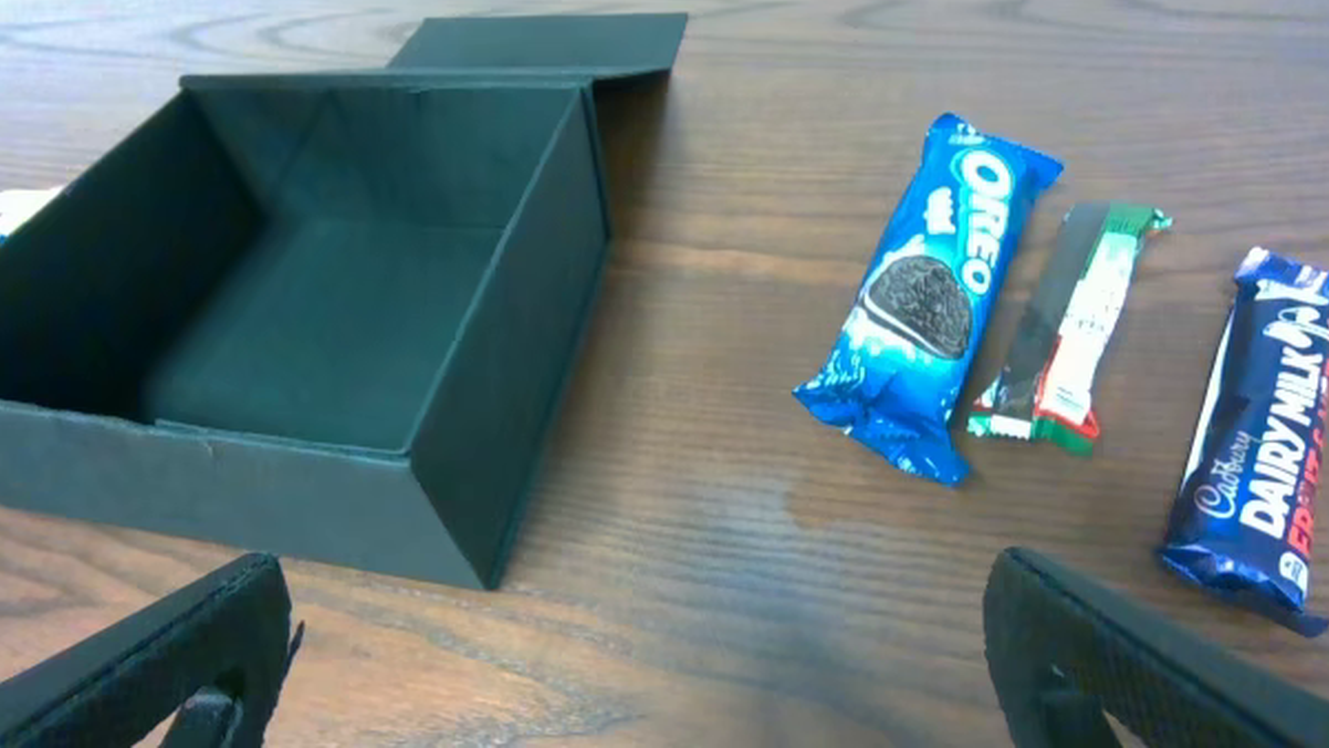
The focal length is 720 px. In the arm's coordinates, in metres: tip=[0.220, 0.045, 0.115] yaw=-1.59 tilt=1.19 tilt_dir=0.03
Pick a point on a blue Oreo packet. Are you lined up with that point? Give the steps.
Blue Oreo packet: at (885, 386)
Going straight down, the gripper lands: below the image
Gap right in the image ~ 0.070 m
Gap up in the image ~ 0.107 m
Image right, in the arm's axes = (cos(yaw), sin(yaw)) = (cos(-1.59), sin(-1.59)) = (-0.019, -1.000)
Image up, in the arm's axes = (-sin(yaw), cos(yaw)) = (1.000, -0.019)
Move = gap right * image right + gap up * image up = 0.070 * (-0.019, -1.000) + 0.107 * (1.000, -0.019) = (0.106, -0.072) m
Target = tip + move = (0.220, 0.045) + (0.106, -0.072) = (0.326, -0.027) m
Length of the move = sqrt(0.106**2 + (-0.072)**2) = 0.128 m
Lined up (within 0.02 m)? 0.128 >= 0.02, so no
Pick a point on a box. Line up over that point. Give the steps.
Box: at (250, 352)
Going straight down, the gripper lands: below the image
Gap right in the image ~ -0.185 m
Gap up in the image ~ 0.175 m
Image right, in the arm's axes = (cos(yaw), sin(yaw)) = (cos(-1.59), sin(-1.59)) = (-0.019, -1.000)
Image up, in the arm's axes = (-sin(yaw), cos(yaw)) = (1.000, -0.019)
Move = gap right * image right + gap up * image up = -0.185 * (-0.019, -1.000) + 0.175 * (1.000, -0.019) = (0.179, 0.182) m
Target = tip + move = (0.220, 0.045) + (0.179, 0.182) = (0.399, 0.227) m
Length of the move = sqrt(0.179**2 + 0.182**2) = 0.255 m
Lined up before the move (within 0.02 m)? 0.255 >= 0.02, so no
